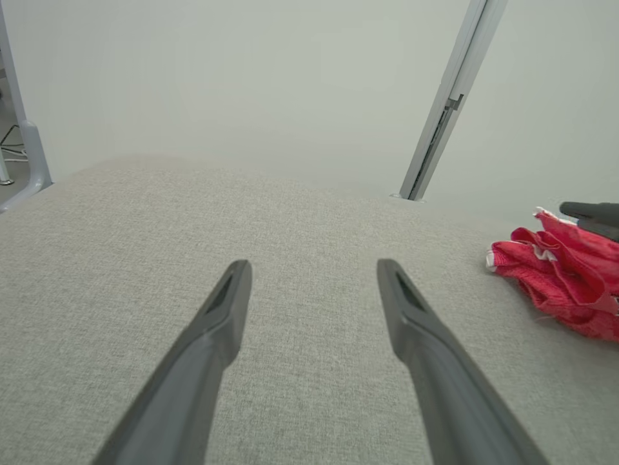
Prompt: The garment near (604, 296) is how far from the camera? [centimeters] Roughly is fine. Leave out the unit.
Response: 23

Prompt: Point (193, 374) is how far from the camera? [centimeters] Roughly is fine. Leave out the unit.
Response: 7

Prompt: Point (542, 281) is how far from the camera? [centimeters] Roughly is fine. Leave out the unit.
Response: 28

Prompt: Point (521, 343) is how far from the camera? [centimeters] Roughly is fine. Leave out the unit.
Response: 25

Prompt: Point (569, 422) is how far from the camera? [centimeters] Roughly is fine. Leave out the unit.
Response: 20

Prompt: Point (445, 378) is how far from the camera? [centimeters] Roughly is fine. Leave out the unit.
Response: 6

